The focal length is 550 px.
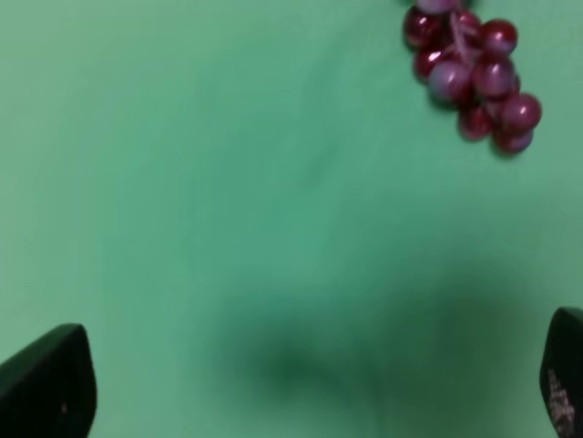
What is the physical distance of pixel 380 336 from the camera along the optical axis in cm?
30.9

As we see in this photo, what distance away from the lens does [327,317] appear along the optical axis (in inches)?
11.88

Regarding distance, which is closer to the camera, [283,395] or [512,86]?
[512,86]

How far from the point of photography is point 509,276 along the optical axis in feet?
1.03

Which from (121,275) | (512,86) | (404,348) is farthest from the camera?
(404,348)

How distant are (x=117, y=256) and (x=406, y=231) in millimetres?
151

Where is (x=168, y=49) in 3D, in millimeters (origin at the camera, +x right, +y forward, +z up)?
(-58, 266, 79)

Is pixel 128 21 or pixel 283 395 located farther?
pixel 283 395

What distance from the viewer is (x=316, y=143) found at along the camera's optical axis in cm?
28.4

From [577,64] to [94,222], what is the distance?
26.4 cm

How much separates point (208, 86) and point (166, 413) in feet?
0.56

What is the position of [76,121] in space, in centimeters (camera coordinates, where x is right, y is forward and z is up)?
(-10.1, 26.5, 4.5)

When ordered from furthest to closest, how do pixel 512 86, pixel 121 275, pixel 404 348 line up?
pixel 404 348 > pixel 121 275 > pixel 512 86

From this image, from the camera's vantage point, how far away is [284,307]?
29.7cm

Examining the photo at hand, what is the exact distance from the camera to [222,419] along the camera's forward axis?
303mm

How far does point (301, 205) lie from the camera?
289 millimetres

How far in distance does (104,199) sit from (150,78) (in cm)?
6.3

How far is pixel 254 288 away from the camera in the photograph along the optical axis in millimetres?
293

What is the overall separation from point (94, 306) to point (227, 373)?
78 millimetres

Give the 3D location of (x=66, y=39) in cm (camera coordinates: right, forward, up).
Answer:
(-10.3, 25.8, 8.1)

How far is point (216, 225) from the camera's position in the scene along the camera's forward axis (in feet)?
0.93

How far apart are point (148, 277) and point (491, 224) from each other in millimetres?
187

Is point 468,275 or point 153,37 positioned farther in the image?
point 468,275
